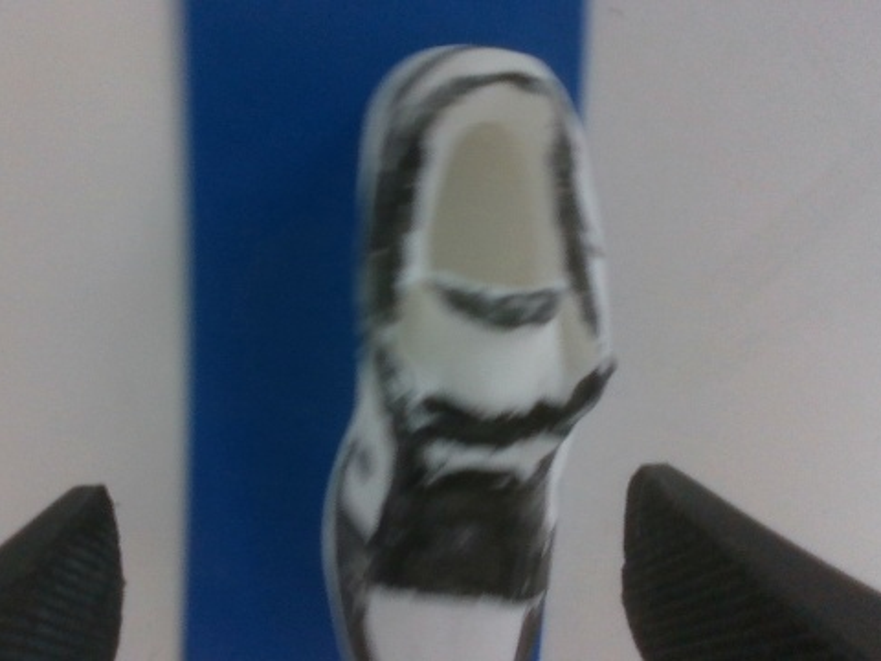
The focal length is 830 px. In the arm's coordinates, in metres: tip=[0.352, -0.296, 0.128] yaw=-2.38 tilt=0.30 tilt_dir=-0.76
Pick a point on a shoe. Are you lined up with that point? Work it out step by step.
Shoe: at (476, 384)
Spot straight below the gripper: (374, 480)
Offset right in the image ≈ 0.019 m
Offset up in the image ≈ 0.020 m
Image right, in the arm's axes = (cos(yaw), sin(yaw)) = (cos(-2.38), sin(-2.38)) = (-0.724, -0.690)
Image up, in the arm's axes = (-sin(yaw), cos(yaw)) = (0.690, -0.724)
Move = offset right × image right + offset up × image up = 0.019 × (-0.724, -0.690) + 0.020 × (0.690, -0.724) = (0.000, -0.028) m
Goal = tip + move = (0.352, -0.296) + (0.000, -0.028) = (0.352, -0.324) m
Distance to move = √(0.000² + (-0.028)²) = 0.028 m
Lined up (within 0.02 m)? 0.028 ≥ 0.02, so no
